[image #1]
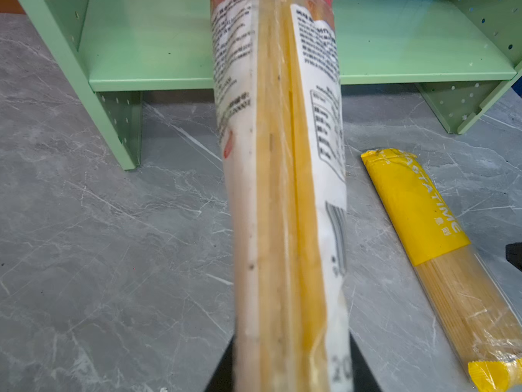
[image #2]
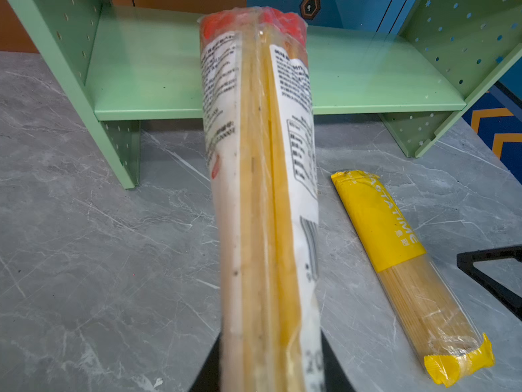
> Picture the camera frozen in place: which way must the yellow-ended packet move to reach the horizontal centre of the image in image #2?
Left.
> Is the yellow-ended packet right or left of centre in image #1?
Right.
